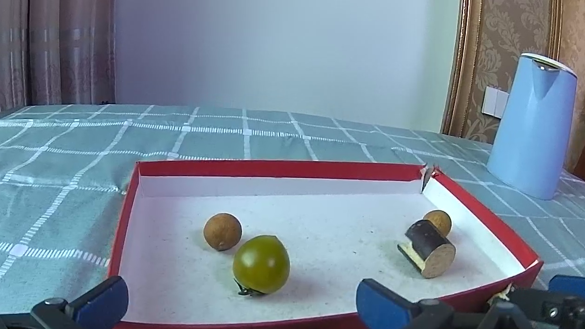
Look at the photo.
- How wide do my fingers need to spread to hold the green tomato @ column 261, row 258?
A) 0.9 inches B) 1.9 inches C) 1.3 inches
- C
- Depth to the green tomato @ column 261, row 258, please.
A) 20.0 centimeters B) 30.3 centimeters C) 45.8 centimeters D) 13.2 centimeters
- A
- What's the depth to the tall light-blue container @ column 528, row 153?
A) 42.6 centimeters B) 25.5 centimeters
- A
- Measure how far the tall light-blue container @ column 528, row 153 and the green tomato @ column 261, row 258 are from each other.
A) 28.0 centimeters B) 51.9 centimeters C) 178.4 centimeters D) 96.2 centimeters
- B
